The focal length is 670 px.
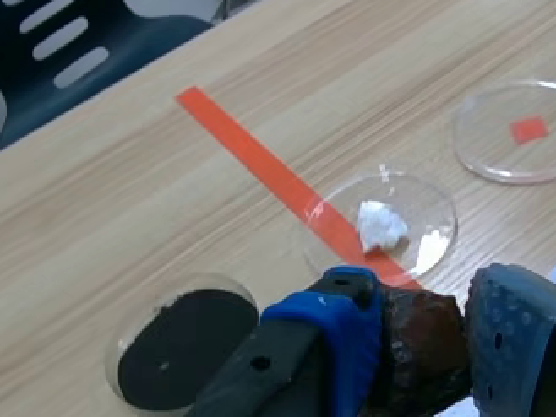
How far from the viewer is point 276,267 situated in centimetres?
39.8

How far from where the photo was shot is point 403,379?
133mm

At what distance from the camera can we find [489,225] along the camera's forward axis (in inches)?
14.63

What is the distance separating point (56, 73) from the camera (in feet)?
3.954

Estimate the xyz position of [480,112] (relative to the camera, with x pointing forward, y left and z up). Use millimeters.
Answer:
(439, -135, 64)

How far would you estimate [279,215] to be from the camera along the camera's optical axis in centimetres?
42.7

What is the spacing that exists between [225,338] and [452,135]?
7.73 inches

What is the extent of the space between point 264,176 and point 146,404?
0.174 m

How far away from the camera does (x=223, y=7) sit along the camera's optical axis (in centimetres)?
204.5

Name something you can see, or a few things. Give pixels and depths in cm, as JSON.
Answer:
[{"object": "dark brown mineral", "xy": [409, 380], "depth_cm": 13.3}]

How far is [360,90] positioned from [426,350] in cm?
37.6

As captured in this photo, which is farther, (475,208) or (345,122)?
(345,122)

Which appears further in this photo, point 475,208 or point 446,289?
point 475,208

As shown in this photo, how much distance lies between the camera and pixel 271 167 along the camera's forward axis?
1.512 feet

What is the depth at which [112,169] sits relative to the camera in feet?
1.675

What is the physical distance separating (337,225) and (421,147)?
80mm

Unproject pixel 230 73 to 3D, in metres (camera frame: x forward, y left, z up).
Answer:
(0.554, 0.036, 0.106)

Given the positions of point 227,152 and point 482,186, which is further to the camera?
point 227,152
